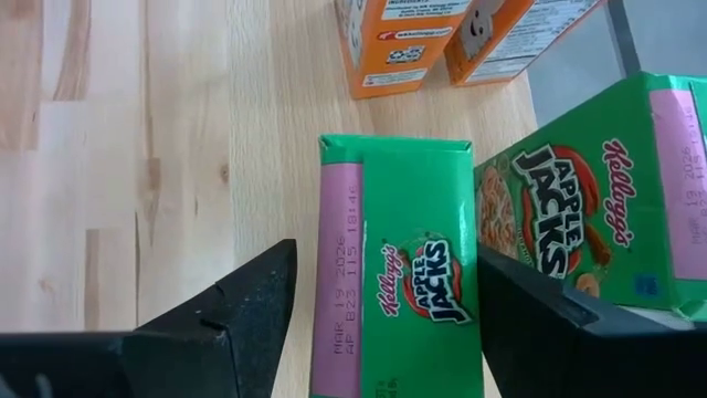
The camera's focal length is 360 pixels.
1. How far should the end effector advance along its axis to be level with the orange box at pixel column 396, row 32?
Roughly 7.7 centimetres ahead of the tips.
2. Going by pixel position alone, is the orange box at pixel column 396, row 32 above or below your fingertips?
In the picture, the orange box at pixel column 396, row 32 is above the fingertips.
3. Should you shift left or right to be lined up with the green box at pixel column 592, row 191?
Should be right.
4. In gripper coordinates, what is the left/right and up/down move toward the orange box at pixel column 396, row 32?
Shift 0.9 centimetres right and 6.8 centimetres up.
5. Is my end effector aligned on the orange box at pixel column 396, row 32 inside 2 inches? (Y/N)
N
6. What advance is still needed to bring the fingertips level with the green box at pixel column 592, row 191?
2.3 centimetres ahead.
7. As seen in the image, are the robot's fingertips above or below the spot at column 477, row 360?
In the image, the robot's fingertips are above the spot at column 477, row 360.
